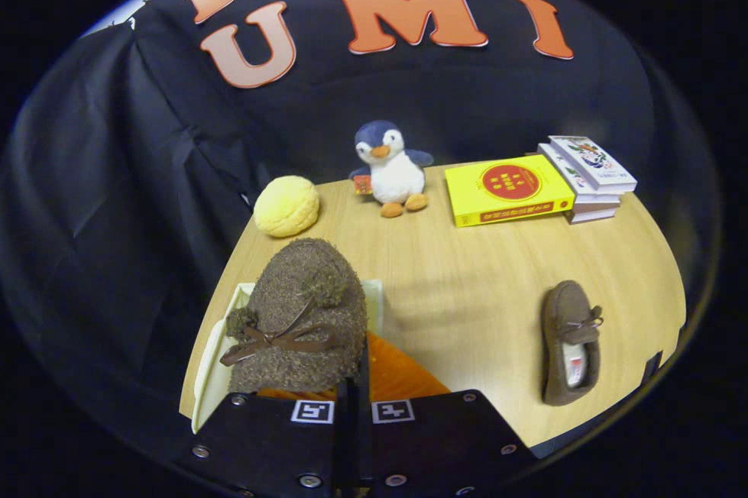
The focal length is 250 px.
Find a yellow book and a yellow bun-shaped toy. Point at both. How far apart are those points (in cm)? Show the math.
Yellow book: at (516, 187), depth ≈ 43.9 cm
Yellow bun-shaped toy: at (288, 202), depth ≈ 53.9 cm
Offset in the image plane ≈ 48.5 cm
Depth offset = 53.9 - 43.9 = 10.0 cm
Straight-line distance = √(offset in the image plane² + depth offset²) = √(48.5² + 10.0²) = 49.5 cm
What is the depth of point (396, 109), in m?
0.596
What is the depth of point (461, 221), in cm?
46.8
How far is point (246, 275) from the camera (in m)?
0.543
